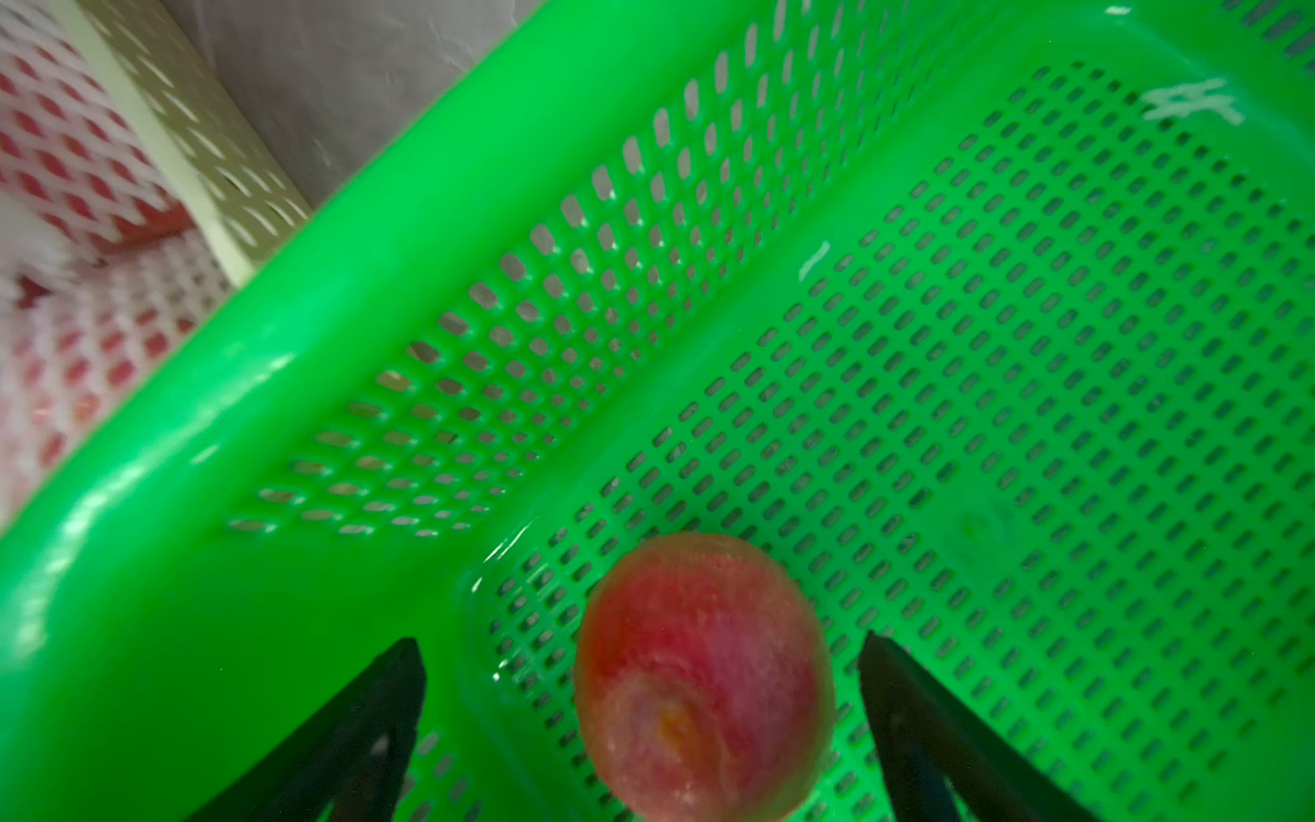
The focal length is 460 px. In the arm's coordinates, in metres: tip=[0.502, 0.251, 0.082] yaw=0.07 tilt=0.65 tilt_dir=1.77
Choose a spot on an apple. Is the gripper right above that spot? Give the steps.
Apple: at (700, 675)
Where the gripper would land: (647, 659)
Gap right in the image ≈ 0.012 m
Gap up in the image ≈ -0.003 m
Image right, in the arm's axes = (cos(yaw), sin(yaw)) = (cos(0.07), sin(0.07)) = (0.998, 0.070)
Image up, in the arm's axes = (-sin(yaw), cos(yaw)) = (-0.070, 0.998)
Move = gap right × image right + gap up × image up = 0.012 × (0.998, 0.070) + (-0.003) × (-0.070, 0.998) = (0.012, -0.002) m
New position = tip + move = (0.502, 0.251) + (0.012, -0.002) = (0.514, 0.249) m
Length of the move = √(0.012² + (-0.002)²) = 0.012 m
Lined up (within 0.02 m)? 0.012 < 0.02, so yes
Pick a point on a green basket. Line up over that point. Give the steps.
Green basket: at (355, 284)
Where the gripper would land: (647, 659)
Gap right in the image ≈ -0.045 m
Gap up in the image ≈ 0.063 m
Image right, in the arm's axes = (cos(yaw), sin(yaw)) = (cos(0.07), sin(0.07)) = (0.998, 0.070)
Image up, in the arm's axes = (-sin(yaw), cos(yaw)) = (-0.070, 0.998)
Move = gap right × image right + gap up × image up = -0.045 × (0.998, 0.070) + 0.063 × (-0.070, 0.998) = (-0.049, 0.060) m
New position = tip + move = (0.502, 0.251) + (-0.049, 0.060) = (0.453, 0.311) m
Length of the move = √((-0.049)² + 0.060²) = 0.077 m
Already lined up (within 0.02 m)? 0.077 ≥ 0.02, so no
